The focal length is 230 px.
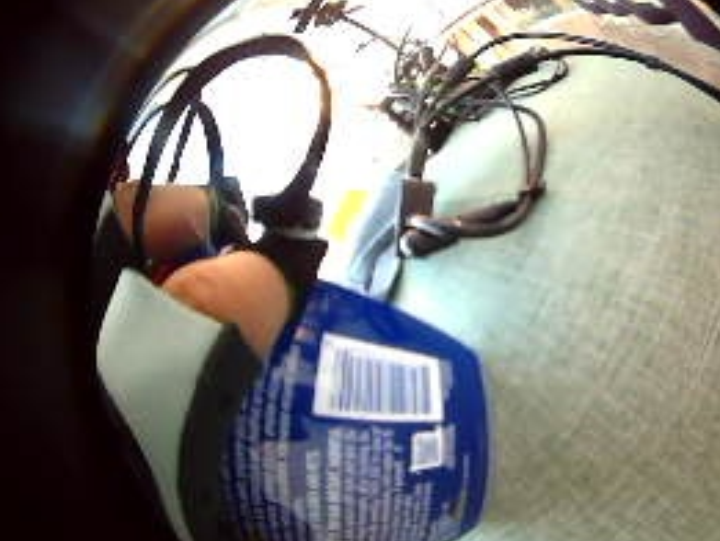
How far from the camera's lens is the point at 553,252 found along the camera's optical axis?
0.068m

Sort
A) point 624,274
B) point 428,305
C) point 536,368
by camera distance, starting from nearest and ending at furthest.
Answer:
point 624,274 < point 536,368 < point 428,305

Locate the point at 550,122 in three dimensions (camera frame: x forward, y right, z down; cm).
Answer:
(9.3, 11.6, -10.9)

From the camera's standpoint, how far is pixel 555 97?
96 millimetres

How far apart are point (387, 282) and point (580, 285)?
14.4cm

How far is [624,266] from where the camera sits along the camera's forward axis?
0.118 ft

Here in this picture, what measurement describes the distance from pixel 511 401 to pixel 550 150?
0.139 meters

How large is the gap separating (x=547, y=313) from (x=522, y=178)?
86 millimetres

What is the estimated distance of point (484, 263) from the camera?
0.347 ft

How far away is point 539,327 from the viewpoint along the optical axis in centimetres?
6.3

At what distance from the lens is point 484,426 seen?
0.205ft

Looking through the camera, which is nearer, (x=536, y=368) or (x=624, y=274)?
(x=624, y=274)

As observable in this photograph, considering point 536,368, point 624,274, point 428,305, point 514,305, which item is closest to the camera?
point 624,274

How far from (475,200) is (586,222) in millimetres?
86

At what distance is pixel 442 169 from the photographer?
21.9 cm

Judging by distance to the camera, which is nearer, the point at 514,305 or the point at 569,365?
the point at 569,365

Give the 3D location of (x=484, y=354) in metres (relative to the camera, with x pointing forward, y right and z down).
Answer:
(0.082, 0.051, 0.037)

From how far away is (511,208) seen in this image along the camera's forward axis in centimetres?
9.2

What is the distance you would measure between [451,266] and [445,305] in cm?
2.6

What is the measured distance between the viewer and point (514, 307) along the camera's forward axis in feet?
0.254

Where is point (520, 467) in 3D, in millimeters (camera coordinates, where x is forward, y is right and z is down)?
(44, 47, 71)

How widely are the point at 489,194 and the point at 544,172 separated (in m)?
0.041

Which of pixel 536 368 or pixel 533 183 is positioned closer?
pixel 536 368
